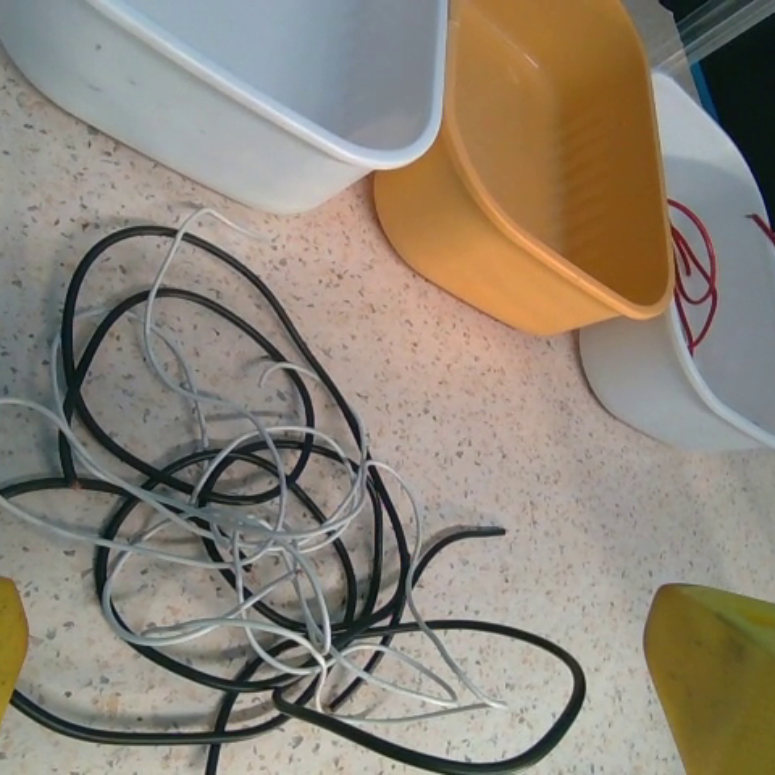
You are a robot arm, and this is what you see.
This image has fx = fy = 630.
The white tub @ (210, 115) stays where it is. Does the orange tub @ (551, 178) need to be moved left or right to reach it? left
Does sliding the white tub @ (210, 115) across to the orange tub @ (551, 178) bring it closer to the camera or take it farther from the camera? farther
